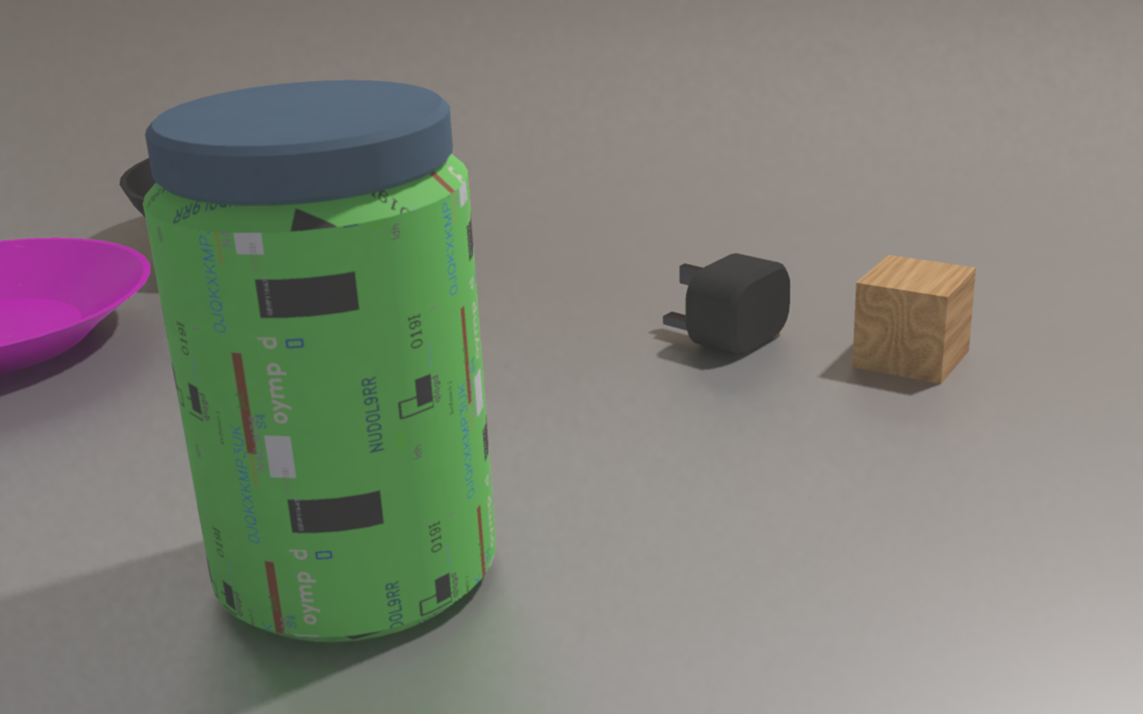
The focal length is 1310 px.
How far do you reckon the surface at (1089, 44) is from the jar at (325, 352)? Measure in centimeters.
I'd say 96.4 centimetres.
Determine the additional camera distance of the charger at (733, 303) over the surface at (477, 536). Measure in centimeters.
14.6 centimetres farther.
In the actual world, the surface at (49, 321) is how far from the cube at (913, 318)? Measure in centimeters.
About 38.2 centimetres apart.
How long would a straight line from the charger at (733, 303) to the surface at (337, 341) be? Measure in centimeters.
I get 23.3 centimetres.
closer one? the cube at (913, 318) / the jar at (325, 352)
Should be the jar.
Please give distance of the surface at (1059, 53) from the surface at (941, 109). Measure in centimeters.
Looks like 22.8 centimetres.
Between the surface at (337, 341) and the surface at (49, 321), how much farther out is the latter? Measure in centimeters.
About 27.2 centimetres further away.
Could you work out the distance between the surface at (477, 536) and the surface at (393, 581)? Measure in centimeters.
It's about 3.1 centimetres.
